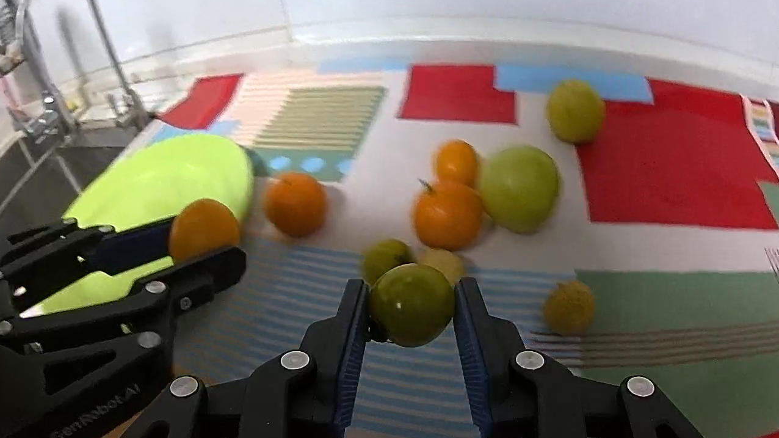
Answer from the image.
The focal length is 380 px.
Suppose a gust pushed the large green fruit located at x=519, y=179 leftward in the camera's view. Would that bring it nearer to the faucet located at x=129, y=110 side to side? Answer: yes
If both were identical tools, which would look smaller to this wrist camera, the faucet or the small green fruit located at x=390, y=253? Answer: the faucet
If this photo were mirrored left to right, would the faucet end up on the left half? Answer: no
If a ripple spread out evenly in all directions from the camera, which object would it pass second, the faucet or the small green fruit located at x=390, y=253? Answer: the faucet
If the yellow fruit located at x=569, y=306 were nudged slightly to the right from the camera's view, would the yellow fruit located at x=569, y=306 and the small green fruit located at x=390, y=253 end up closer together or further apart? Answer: further apart
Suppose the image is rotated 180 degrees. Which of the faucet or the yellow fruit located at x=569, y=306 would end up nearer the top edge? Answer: the yellow fruit
